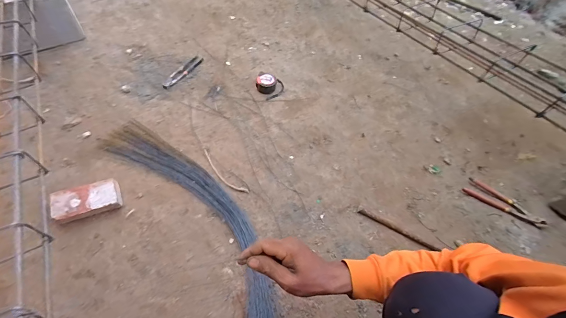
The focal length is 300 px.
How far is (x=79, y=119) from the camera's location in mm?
996

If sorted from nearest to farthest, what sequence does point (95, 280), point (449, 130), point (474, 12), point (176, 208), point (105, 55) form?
point (95, 280) < point (176, 208) < point (449, 130) < point (105, 55) < point (474, 12)

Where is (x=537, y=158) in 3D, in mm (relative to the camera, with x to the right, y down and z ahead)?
(853, -2, 996)

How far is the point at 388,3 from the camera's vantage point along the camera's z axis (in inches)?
48.40

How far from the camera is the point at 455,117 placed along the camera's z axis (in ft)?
3.559

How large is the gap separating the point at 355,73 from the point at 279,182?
0.619 m

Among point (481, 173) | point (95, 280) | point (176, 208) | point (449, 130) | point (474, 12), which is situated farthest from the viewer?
point (474, 12)

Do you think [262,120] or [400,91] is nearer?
[262,120]

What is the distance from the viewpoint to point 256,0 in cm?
150.5

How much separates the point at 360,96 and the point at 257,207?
0.596 metres

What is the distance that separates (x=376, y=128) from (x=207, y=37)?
2.751 feet

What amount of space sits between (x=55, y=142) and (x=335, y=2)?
1.338 meters

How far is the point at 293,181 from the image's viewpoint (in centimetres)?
88.0

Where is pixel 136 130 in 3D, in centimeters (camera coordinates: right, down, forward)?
(-48.3, -9.5, 97.9)

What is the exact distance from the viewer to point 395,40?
1322mm

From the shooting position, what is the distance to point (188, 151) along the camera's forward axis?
3.035 ft

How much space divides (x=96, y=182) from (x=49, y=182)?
0.412ft

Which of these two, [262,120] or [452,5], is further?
[452,5]

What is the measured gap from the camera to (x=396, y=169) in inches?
36.97

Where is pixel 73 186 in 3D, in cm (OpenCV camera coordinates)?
(-59.0, 7.7, 83.5)

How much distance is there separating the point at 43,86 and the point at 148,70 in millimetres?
358

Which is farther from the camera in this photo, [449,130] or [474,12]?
[474,12]

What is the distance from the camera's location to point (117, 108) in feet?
3.429
